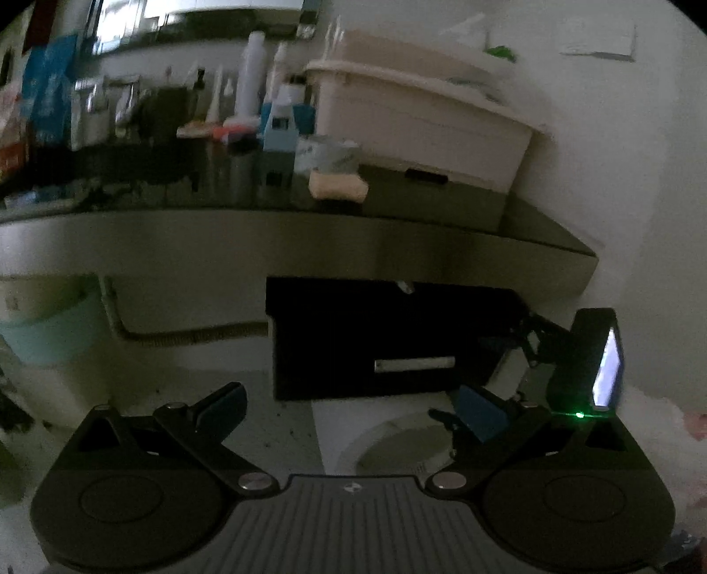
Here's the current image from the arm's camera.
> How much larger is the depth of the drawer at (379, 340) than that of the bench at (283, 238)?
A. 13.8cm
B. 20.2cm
B.
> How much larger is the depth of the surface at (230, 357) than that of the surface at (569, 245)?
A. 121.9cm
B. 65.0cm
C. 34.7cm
B.
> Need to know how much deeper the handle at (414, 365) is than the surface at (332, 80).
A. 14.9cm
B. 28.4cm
A.
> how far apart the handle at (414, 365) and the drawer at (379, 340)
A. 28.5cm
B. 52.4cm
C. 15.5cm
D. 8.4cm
D.
